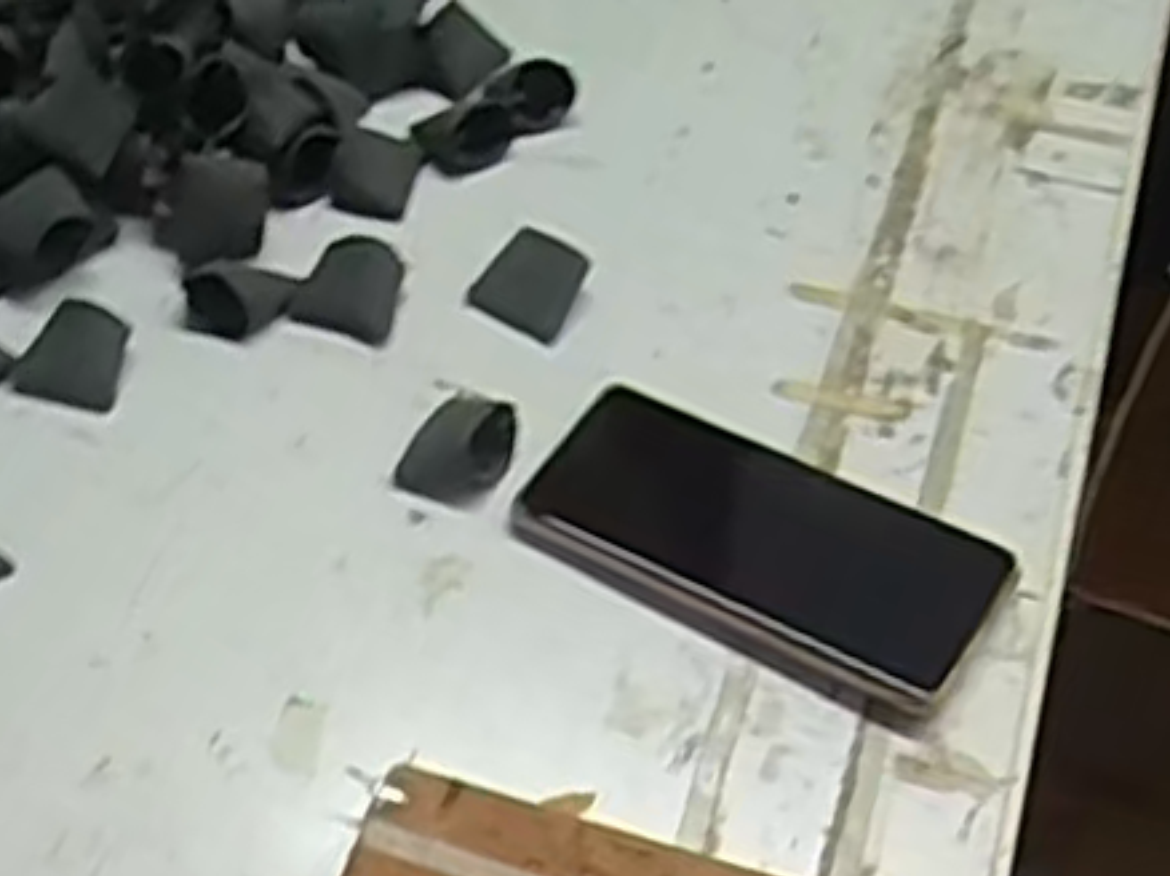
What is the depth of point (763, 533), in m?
0.539
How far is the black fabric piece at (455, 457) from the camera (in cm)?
57.8
